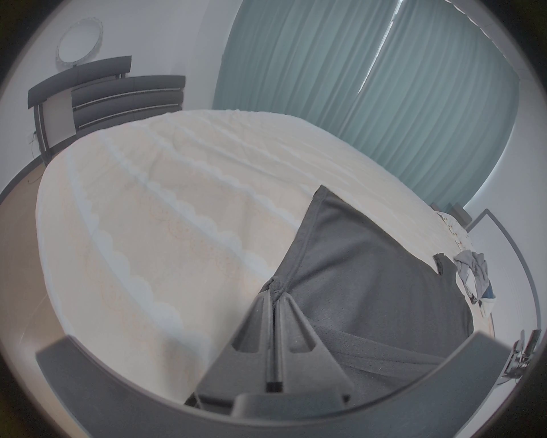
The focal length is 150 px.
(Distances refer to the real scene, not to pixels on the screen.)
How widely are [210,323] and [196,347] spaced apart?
18 mm

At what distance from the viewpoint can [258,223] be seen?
157 millimetres

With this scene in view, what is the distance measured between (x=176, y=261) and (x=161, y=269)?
0.53 inches

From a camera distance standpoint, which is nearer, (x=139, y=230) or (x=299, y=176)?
(x=139, y=230)

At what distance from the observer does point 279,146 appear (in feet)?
1.16

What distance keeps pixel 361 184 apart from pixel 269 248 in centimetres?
37.4

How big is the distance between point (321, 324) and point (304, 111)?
170.3 centimetres

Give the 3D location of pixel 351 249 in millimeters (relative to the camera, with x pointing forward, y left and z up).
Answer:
(169, -99, -36)

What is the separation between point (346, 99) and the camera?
1.06 metres

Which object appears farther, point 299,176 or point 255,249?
point 299,176

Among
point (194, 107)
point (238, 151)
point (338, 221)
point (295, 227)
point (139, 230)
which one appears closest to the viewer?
point (139, 230)

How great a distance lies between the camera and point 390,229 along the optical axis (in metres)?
0.26

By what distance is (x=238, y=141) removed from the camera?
11.90 inches

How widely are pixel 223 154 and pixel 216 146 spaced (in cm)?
3.4

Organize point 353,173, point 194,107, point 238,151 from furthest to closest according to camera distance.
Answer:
1. point 194,107
2. point 353,173
3. point 238,151

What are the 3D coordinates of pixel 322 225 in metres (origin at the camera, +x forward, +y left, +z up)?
(0.180, -0.063, -0.008)

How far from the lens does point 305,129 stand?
71.5 cm

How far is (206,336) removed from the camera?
0.08m

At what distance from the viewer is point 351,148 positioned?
0.91 meters

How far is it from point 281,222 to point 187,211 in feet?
0.34

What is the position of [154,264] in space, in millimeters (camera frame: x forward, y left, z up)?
(93, 90, -34)

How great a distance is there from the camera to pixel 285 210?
0.19 m
